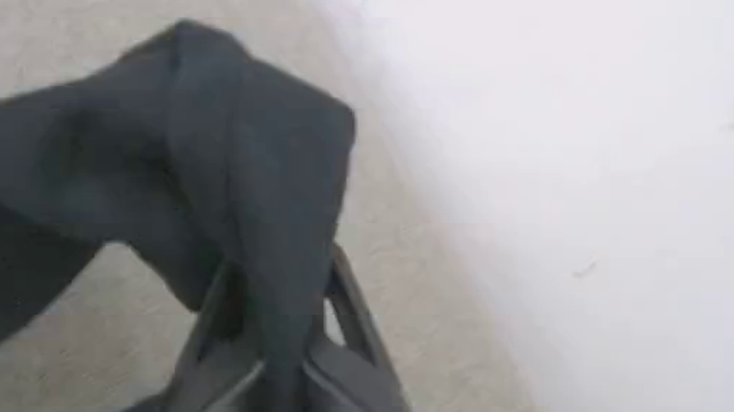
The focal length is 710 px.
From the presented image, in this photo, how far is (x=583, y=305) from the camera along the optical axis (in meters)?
0.43

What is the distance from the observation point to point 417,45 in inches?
18.59

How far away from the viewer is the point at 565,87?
0.41 metres

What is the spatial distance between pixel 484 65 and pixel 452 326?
160 millimetres

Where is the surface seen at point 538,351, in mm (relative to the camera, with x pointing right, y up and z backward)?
(104, -90, -463)

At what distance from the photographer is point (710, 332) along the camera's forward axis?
38.6 cm

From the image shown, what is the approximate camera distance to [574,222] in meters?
0.42

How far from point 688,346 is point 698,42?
0.519ft

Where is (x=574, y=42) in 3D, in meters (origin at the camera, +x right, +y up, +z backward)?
(0.112, 0.090, -0.398)

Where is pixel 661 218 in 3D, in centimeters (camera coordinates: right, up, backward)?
(15.1, -0.6, -38.9)

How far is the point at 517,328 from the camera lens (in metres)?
0.47

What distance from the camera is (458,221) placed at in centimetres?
48.3

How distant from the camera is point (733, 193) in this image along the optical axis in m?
0.36

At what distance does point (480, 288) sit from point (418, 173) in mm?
86

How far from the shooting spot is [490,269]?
476 mm
